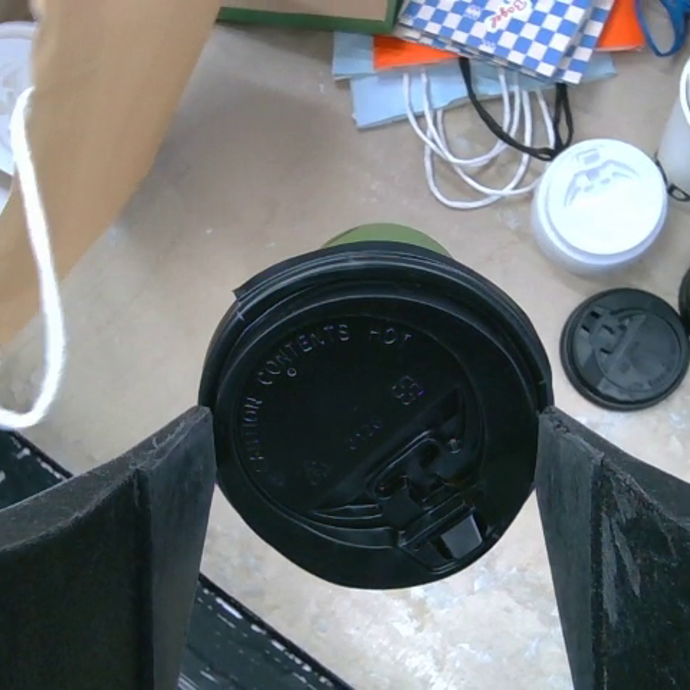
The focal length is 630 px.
open gripper how much for the black lid at <627, 351> (centimeters)?
=> 8.7 centimeters.
I need the width of the white lid at <601, 193>. I need it in centimeters.
=> 8.8 centimeters.
I want to know how far the white lid at <601, 193> is from the camera. I need it in centimeters.
=> 43.0 centimeters.
